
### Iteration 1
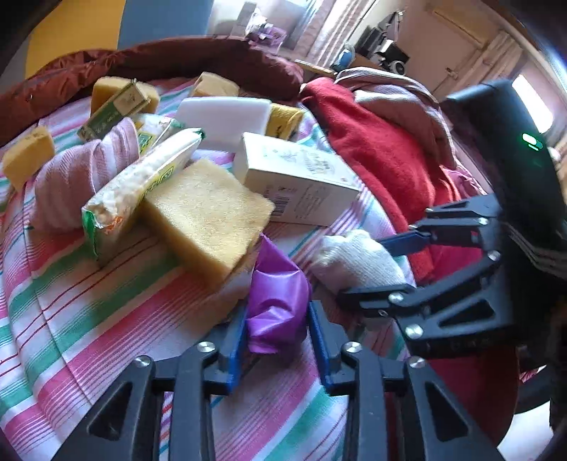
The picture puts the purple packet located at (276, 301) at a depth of 10 cm.
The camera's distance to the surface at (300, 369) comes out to 12 cm.

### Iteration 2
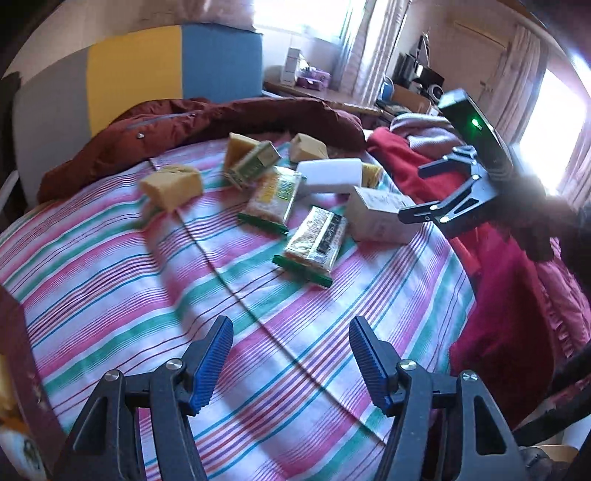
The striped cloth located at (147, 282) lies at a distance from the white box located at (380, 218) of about 26 cm.
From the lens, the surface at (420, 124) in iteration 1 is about 29 cm away.
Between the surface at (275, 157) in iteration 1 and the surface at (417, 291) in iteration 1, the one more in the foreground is the surface at (417, 291) in iteration 1.
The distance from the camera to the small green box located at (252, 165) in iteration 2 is 27 cm.
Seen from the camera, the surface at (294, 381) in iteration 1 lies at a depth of 12 cm.
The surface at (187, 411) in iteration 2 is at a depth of 6 cm.
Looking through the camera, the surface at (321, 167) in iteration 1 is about 16 cm away.
